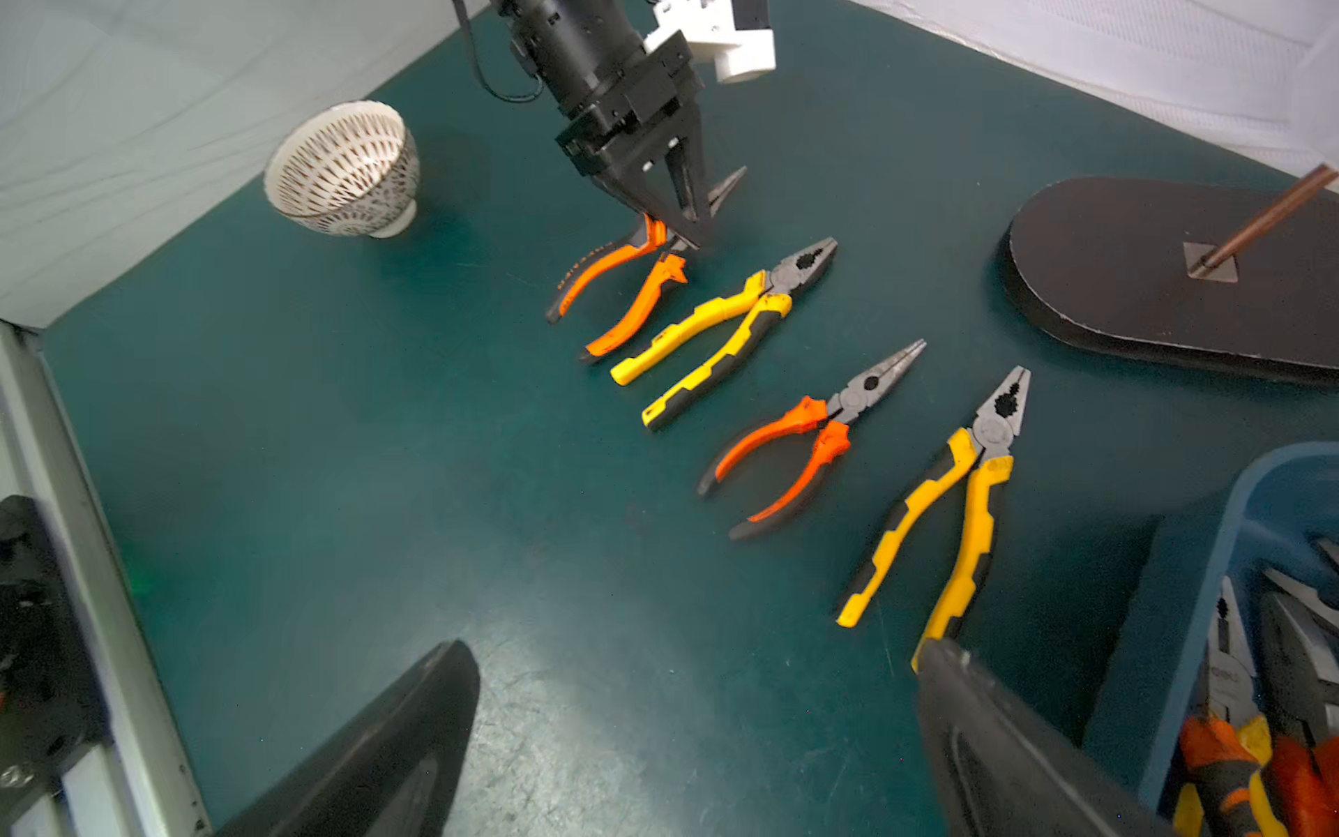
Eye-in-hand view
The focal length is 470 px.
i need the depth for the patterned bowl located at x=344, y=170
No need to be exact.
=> 417 mm
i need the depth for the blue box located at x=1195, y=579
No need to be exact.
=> 196 mm
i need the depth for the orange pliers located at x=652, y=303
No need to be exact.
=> 343 mm
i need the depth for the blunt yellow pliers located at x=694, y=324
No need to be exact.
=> 332 mm
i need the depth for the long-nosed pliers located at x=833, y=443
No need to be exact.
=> 282 mm
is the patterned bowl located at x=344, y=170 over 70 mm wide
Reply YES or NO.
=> YES
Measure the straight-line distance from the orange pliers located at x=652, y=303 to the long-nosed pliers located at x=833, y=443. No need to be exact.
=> 157 mm
